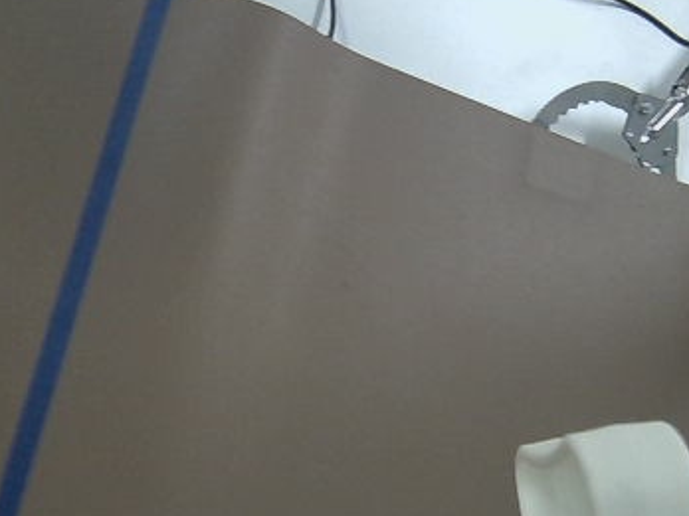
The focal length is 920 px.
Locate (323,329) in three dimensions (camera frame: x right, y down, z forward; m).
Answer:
(-0.010, 0.034, 0.441)

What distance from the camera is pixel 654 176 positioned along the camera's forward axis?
20.08 inches

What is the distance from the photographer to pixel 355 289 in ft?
1.475

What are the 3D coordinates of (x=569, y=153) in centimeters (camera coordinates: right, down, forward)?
(12.2, -5.7, 49.8)

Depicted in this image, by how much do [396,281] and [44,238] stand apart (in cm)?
16.4

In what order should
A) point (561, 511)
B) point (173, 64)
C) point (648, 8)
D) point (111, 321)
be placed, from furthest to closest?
point (648, 8) > point (173, 64) > point (111, 321) > point (561, 511)

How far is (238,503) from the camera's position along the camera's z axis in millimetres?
415

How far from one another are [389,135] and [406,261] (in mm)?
65

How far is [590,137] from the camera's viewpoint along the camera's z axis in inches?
23.97

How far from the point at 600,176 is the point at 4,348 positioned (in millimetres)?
313

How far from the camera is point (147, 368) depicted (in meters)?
0.415

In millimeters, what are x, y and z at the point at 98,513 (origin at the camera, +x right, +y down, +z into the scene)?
(-106, 110, 397)

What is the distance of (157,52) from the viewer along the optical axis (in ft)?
1.452

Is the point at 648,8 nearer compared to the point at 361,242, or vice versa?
the point at 361,242

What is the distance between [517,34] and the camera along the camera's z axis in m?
0.627

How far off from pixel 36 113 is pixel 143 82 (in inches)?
1.96

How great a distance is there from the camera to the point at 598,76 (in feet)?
2.093

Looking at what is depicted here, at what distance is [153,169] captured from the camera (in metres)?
0.432

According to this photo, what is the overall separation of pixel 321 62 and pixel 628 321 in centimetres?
21.2

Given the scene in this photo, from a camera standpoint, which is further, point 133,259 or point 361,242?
point 361,242

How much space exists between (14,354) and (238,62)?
17.1 centimetres

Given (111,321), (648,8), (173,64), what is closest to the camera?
(111,321)

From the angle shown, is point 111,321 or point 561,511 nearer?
point 561,511
